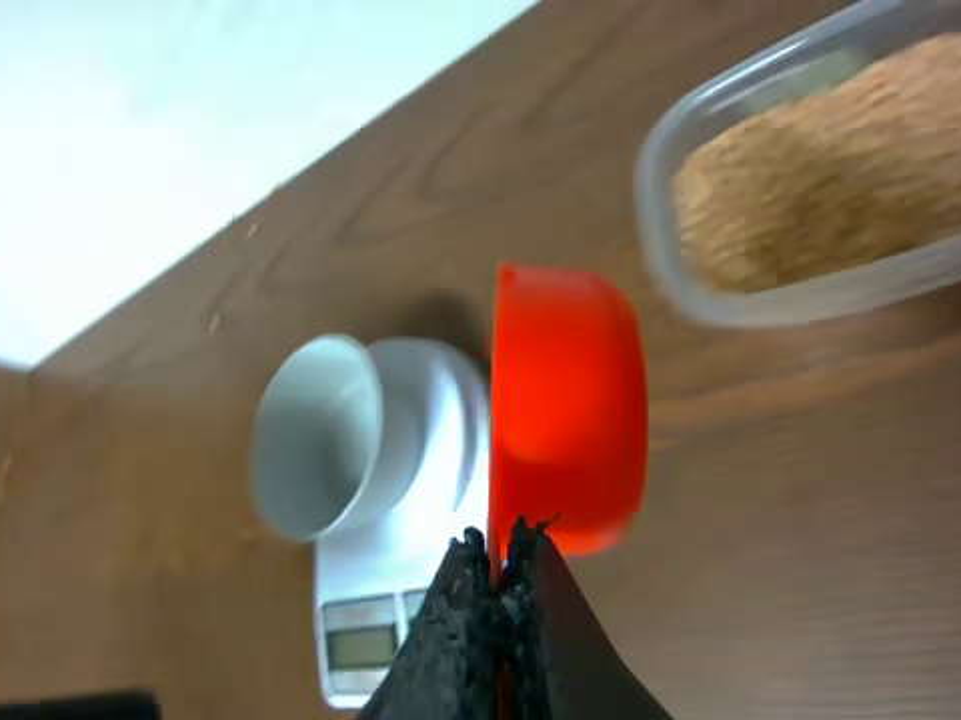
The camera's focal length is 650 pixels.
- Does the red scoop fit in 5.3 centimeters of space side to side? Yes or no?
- yes
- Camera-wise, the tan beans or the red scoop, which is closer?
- Between the tan beans and the red scoop, the one closer to the camera is the red scoop.
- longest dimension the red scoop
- From one end to the other, the red scoop is roughly 5 centimeters.
